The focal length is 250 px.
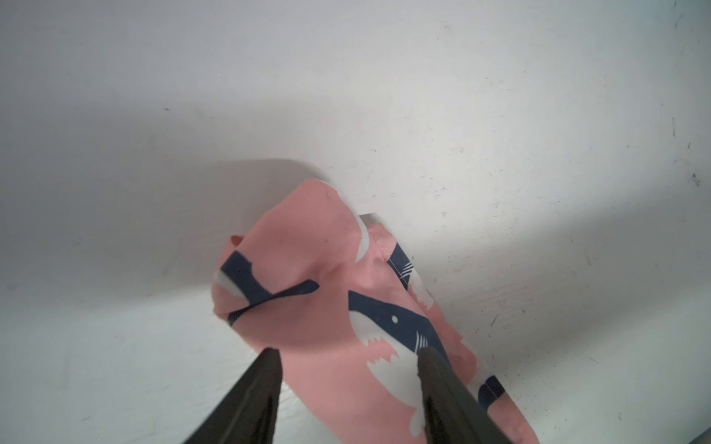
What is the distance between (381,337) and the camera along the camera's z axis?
0.427 ft

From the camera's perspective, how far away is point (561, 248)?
222 mm

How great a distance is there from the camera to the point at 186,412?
13.9cm

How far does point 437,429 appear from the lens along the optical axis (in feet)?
0.259

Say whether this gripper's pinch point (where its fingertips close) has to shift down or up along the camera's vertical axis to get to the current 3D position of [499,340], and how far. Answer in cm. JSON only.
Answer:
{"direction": "down", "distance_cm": 4.3}

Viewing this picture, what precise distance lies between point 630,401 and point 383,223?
321 millimetres

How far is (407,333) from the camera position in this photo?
0.137m

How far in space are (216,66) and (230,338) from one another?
148 millimetres

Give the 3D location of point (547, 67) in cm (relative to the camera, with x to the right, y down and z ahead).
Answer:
(17.2, -12.4, 21.8)

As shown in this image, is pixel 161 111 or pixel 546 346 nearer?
pixel 161 111

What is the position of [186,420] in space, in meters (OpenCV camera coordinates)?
(-0.093, 0.107, 0.139)

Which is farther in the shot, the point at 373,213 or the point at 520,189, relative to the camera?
the point at 520,189

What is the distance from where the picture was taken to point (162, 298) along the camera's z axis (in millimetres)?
136

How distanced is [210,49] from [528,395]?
335 millimetres

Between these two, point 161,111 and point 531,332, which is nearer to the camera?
point 161,111

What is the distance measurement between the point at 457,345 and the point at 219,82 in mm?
229

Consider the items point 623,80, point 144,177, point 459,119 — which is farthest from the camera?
point 623,80

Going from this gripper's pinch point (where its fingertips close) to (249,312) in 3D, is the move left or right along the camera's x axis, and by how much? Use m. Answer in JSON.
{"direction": "left", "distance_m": 0.049}

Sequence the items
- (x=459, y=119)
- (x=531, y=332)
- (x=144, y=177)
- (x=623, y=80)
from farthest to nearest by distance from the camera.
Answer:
(x=623, y=80) → (x=531, y=332) → (x=459, y=119) → (x=144, y=177)

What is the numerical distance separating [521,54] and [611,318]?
249 mm

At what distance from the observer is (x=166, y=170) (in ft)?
0.447

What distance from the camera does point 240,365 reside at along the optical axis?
0.148m

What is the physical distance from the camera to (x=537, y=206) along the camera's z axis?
21.4 cm

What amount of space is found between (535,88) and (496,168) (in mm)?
79

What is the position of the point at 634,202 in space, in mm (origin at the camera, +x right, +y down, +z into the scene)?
(286, -15, 251)

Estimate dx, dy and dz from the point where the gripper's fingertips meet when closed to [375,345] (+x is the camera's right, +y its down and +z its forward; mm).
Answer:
(12, 11, 33)

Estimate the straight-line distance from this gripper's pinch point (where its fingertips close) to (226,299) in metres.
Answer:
0.062
